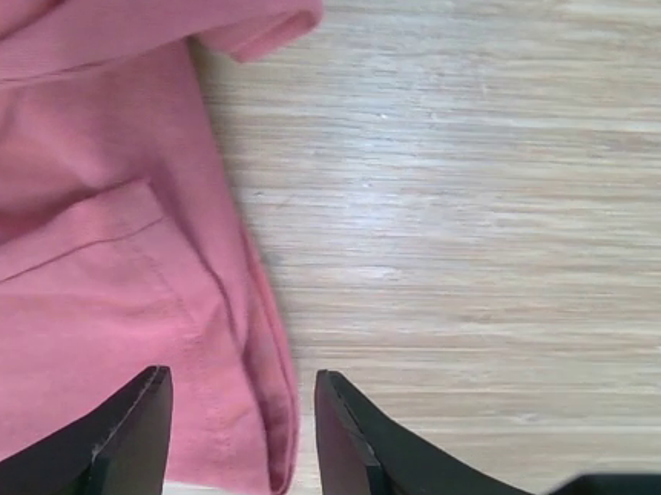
For the next grasp on the pink cloth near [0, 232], shift left or shift right? Answer: Left.
What is the forward (approach-axis) distance from the jaw tips to the pink cloth? Answer: About 5.5 cm along the axis.
